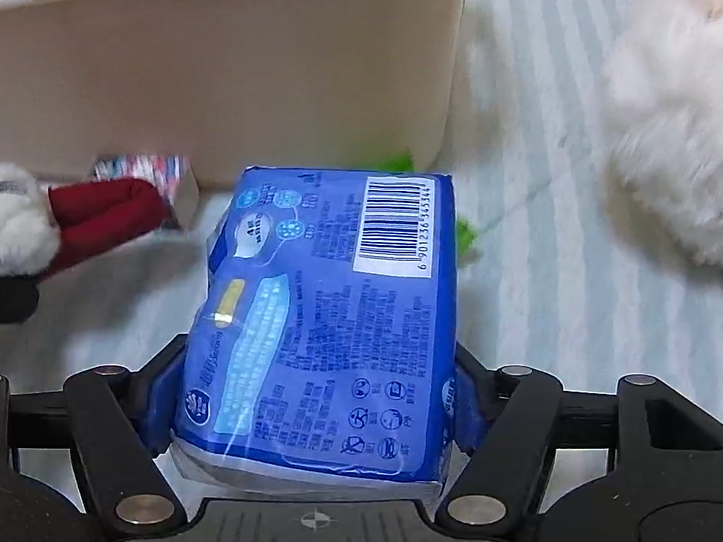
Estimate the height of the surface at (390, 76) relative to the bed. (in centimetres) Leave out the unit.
6.4
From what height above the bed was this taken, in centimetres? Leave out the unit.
18.7
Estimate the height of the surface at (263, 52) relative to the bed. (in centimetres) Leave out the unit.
7.7
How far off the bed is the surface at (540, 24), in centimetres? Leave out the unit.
0.0
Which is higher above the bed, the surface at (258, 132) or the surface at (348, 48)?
surface at (348, 48)
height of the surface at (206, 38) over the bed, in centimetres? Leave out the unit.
8.5
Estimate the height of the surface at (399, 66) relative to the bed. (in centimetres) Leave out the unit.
6.7
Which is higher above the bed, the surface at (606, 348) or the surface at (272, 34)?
surface at (272, 34)
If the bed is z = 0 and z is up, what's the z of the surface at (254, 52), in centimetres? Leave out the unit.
7.7
